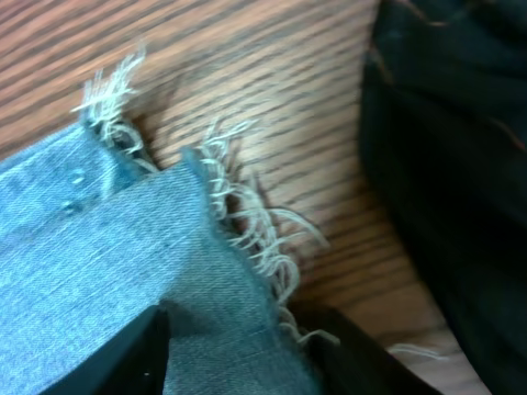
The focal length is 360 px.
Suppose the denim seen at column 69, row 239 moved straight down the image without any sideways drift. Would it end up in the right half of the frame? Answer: no
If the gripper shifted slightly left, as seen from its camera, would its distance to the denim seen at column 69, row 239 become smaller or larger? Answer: smaller
